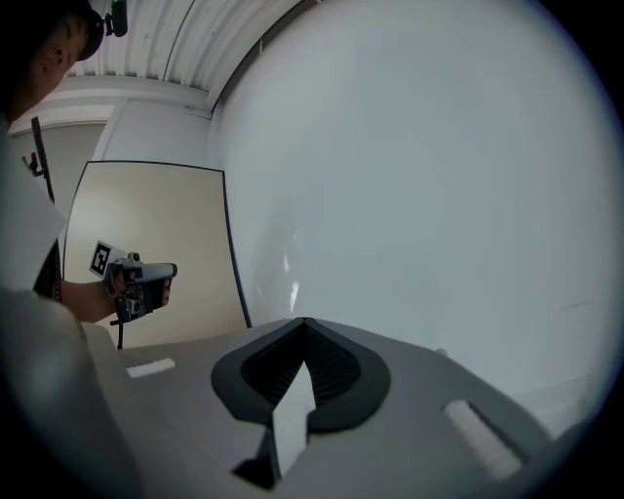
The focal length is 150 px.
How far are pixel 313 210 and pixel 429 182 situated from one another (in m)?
0.281

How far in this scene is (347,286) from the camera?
346 mm

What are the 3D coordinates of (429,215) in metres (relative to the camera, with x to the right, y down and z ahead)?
(0.214, -0.052, 0.220)

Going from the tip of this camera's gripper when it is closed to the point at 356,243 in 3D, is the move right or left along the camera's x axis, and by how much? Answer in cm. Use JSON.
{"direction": "right", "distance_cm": 11.1}

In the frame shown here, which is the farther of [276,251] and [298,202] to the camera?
[276,251]

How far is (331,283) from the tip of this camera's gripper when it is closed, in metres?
0.280

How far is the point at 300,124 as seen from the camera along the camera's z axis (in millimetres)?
406

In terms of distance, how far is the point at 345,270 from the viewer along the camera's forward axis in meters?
0.347

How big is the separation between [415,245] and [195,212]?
0.964 metres

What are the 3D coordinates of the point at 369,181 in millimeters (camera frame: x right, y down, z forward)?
(126, -137, 291)

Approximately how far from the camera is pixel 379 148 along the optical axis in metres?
0.265

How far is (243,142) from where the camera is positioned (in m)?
0.690

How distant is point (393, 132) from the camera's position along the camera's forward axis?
0.238 m

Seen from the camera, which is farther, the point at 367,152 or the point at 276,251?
the point at 276,251

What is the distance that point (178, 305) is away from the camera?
51.5 centimetres

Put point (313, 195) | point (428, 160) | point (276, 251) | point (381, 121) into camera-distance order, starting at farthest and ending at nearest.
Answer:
point (276, 251) > point (313, 195) > point (381, 121) > point (428, 160)

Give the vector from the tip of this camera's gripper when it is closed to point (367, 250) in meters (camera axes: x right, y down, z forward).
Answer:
(0.130, -0.040, 0.201)

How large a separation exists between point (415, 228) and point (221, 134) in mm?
1526

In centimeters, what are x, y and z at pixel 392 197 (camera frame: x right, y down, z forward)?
(16.3, -9.5, 26.2)

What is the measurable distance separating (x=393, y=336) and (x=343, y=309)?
5.36 inches

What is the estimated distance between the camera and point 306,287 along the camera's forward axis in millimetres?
438

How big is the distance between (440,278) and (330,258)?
0.247 meters

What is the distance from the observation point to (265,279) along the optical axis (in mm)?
589

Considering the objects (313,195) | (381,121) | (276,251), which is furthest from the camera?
(276,251)

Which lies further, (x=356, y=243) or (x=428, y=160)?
(x=356, y=243)

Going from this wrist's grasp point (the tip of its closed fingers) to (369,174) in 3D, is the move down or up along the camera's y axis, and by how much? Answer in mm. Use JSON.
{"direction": "up", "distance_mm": 205}

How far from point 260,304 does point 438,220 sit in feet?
2.315
